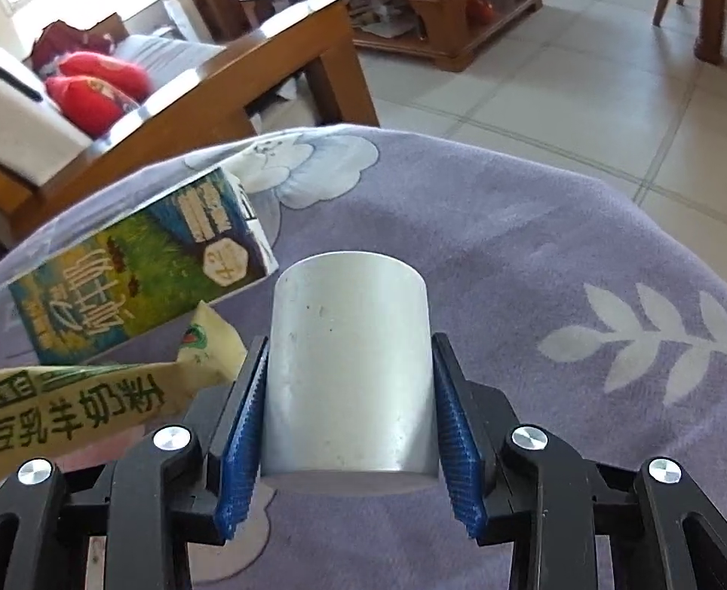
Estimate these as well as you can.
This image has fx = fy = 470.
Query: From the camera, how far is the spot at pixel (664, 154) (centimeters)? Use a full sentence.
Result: The spot at pixel (664, 154) sits 108.1 centimeters from the camera.
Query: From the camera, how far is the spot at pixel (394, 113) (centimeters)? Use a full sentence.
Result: The spot at pixel (394, 113) sits 151.9 centimeters from the camera.
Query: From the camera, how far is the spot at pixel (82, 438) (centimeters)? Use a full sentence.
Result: The spot at pixel (82, 438) sits 13.6 centimeters from the camera.
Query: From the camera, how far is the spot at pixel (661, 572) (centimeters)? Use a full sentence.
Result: The spot at pixel (661, 572) sits 5.2 centimeters from the camera.
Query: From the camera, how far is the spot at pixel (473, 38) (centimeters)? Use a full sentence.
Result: The spot at pixel (473, 38) sits 154.4 centimeters from the camera.
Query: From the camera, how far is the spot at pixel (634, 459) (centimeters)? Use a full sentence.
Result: The spot at pixel (634, 459) sits 11.3 centimeters from the camera.
